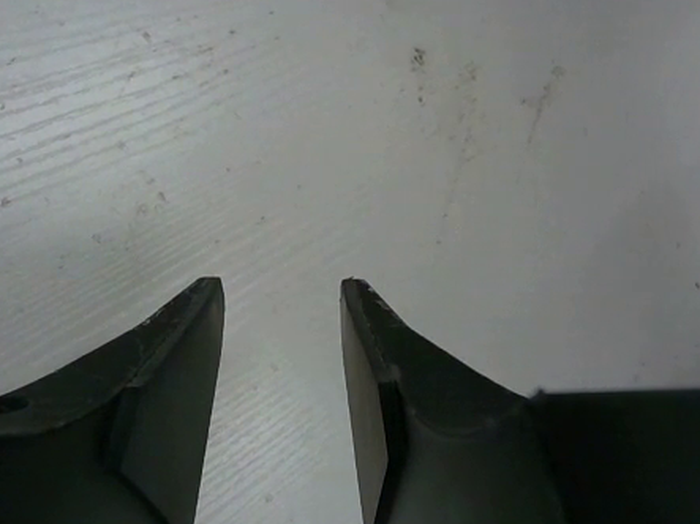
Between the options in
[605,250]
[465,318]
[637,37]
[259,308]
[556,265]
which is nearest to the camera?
[259,308]

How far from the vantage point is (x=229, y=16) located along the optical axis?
0.659 ft

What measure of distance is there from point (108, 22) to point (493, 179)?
175 millimetres

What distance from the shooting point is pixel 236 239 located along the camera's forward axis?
197 millimetres

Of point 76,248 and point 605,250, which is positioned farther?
point 605,250

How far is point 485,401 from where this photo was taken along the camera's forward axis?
0.076 m

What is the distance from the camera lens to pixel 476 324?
0.265m

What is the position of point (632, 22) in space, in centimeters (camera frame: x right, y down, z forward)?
(16.7, -14.2, 36.9)

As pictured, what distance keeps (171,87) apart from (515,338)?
0.182 meters

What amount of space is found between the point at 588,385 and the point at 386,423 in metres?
0.260

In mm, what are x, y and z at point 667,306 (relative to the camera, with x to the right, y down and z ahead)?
(178, 25, 362)

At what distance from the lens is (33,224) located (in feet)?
0.522

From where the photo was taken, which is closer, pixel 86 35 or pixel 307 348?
pixel 86 35

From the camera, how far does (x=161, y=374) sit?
0.299 ft

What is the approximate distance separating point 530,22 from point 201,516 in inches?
10.45

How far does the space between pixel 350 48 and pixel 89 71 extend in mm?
102

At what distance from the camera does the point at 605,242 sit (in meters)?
0.330

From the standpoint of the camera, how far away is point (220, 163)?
0.195m

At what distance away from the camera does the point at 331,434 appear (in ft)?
0.708

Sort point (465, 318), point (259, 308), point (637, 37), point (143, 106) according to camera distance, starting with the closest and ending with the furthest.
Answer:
1. point (143, 106)
2. point (259, 308)
3. point (465, 318)
4. point (637, 37)

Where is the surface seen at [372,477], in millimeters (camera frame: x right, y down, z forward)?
(3, 33, 96)

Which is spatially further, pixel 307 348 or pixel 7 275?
pixel 307 348

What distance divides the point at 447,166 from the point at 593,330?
0.398 feet
